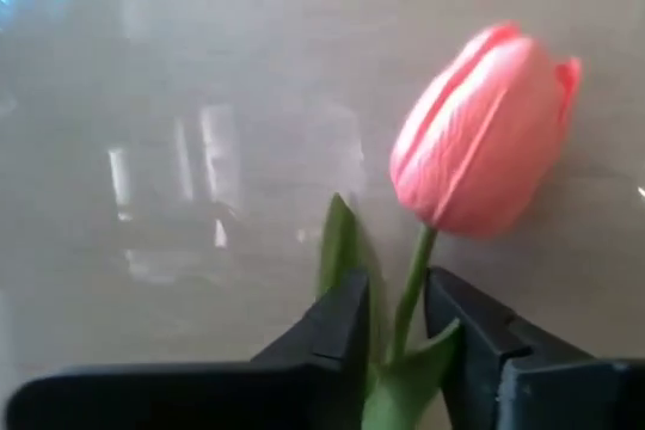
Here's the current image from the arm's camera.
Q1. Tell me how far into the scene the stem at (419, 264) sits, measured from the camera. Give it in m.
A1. 0.10 metres.

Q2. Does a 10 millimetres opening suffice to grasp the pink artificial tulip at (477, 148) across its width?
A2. Nope.

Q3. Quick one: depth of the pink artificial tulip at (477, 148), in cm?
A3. 7 centimetres.

